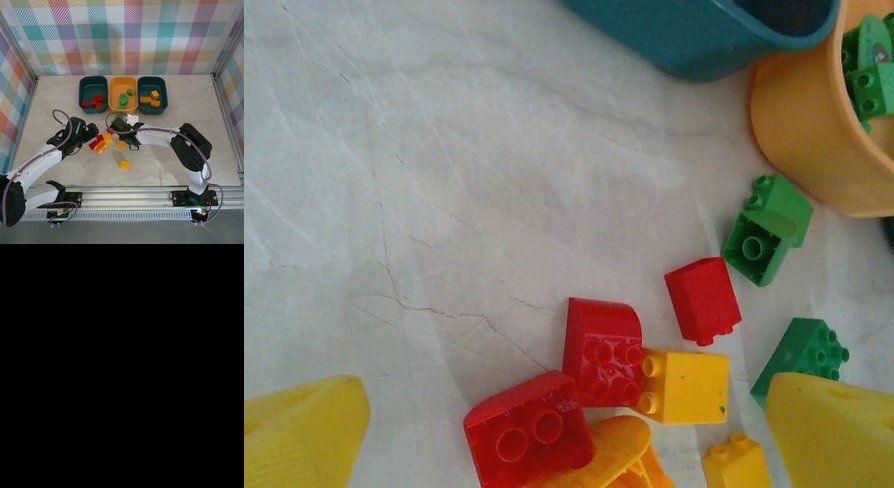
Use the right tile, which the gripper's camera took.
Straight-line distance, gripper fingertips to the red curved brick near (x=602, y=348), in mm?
About 87 mm
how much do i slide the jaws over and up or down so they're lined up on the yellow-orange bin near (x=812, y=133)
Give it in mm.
Right 140 mm and up 31 mm
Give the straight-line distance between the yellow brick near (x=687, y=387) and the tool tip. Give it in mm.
About 109 mm
